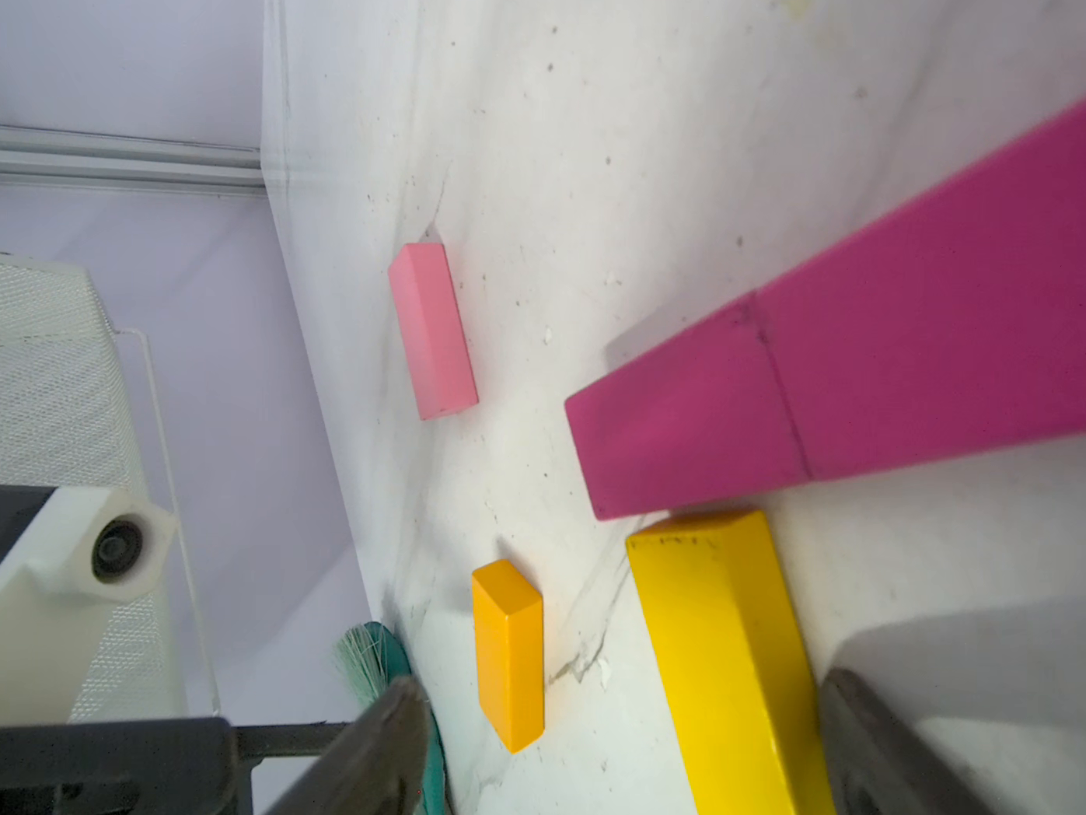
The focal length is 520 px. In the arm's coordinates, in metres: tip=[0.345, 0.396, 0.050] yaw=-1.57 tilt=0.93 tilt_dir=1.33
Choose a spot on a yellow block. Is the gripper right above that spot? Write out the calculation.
Yellow block: pixel (731, 676)
Spot straight below the gripper: (695, 657)
Error right in the image ~ 0.009 m
Error up in the image ~ 0.001 m
Image right, in the arm's axes = (cos(yaw), sin(yaw)) = (cos(-1.57), sin(-1.57)) = (0.001, -1.000)
Image up, in the arm's axes = (-sin(yaw), cos(yaw)) = (1.000, 0.001)
Move = error right * image right + error up * image up = 0.009 * (0.001, -1.000) + 0.001 * (1.000, 0.001) = (0.001, -0.009) m
Target = tip + move = (0.345, 0.396) + (0.001, -0.009) = (0.346, 0.387) m
Length of the move = sqrt(0.001**2 + (-0.009)**2) = 0.009 m
Lined up (within 0.02 m)? 0.009 < 0.02, so yes
